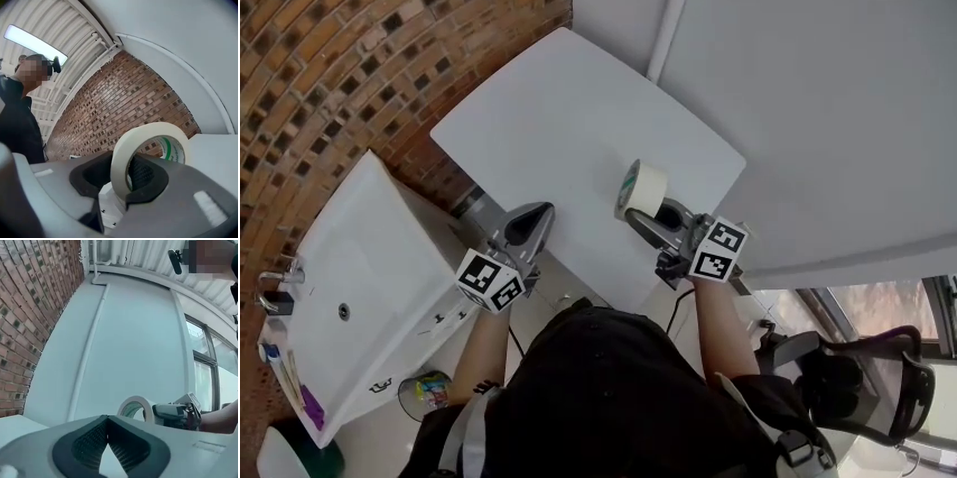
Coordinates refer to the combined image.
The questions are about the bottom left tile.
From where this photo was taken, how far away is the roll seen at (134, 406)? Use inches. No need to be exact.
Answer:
~9 in
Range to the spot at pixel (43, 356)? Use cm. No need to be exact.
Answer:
~64 cm
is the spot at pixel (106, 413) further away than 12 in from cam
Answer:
yes
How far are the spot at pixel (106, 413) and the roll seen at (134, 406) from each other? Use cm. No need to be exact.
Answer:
~44 cm
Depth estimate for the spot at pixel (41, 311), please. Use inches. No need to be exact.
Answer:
~22 in
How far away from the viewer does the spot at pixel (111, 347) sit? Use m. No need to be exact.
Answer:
~0.77 m
